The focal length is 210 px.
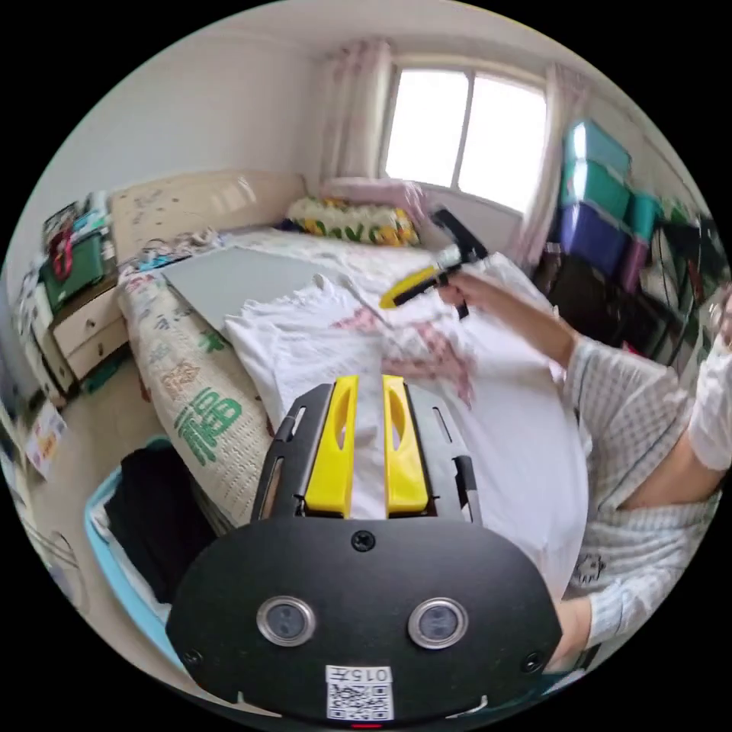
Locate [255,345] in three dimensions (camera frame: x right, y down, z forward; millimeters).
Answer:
(-312, -74, 532)

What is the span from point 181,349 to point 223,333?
164mm

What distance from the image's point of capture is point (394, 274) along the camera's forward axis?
47.44 inches

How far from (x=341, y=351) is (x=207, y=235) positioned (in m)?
2.359

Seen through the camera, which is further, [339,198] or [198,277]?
[339,198]

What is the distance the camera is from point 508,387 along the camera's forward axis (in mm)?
542

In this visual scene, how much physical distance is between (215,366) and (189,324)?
32.4cm

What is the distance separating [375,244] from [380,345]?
6.257ft

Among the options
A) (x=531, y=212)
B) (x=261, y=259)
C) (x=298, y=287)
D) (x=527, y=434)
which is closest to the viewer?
(x=527, y=434)

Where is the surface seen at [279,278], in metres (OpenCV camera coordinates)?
(-0.437, -0.457, 0.927)

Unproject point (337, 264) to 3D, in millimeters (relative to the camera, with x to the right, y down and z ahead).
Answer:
(-197, -665, 1205)

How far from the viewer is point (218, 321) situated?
0.603 m

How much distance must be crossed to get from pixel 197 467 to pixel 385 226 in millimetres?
2360

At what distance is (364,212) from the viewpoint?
1.928 meters

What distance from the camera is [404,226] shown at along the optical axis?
2.037 metres

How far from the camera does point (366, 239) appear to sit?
6.574ft

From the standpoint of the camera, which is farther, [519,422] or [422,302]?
[422,302]

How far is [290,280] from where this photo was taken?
917mm

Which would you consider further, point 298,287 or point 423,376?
point 298,287

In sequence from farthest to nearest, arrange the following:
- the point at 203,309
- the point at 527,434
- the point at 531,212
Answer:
the point at 531,212 → the point at 203,309 → the point at 527,434

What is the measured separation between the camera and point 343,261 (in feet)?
4.136

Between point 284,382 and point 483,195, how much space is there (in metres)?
3.146

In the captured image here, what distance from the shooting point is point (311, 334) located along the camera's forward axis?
602 mm
